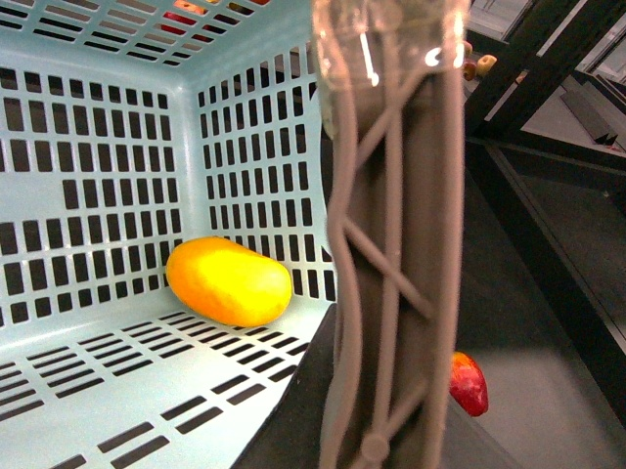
- camera to the basket floor at pixel <88, 382> longer than camera to the mango at pixel <230, 282>?
- No.
- camera to the surface at <169, 182> longer than camera to the surface at <64, 144>?
- Yes.
- camera to the surface at <284, 44> longer than camera to the surface at <107, 404>?
- Yes.
- camera to the surface at <314, 286> longer than camera to the surface at <574, 337>?
- No.
- Quick check: how far is the mango at pixel <230, 282> from the surface at <64, 144>?
- 15.3 cm.
